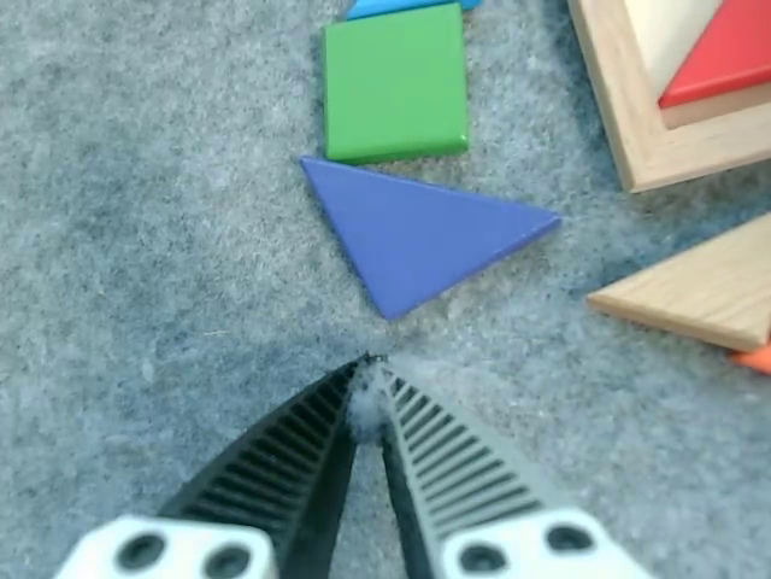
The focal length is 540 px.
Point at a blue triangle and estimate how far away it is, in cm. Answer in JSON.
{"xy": [416, 235], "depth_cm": 12.7}
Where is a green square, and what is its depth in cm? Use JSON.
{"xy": [396, 82], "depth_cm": 13.0}
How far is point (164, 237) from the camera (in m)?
0.149
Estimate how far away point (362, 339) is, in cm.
13.6
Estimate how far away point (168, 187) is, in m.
0.150
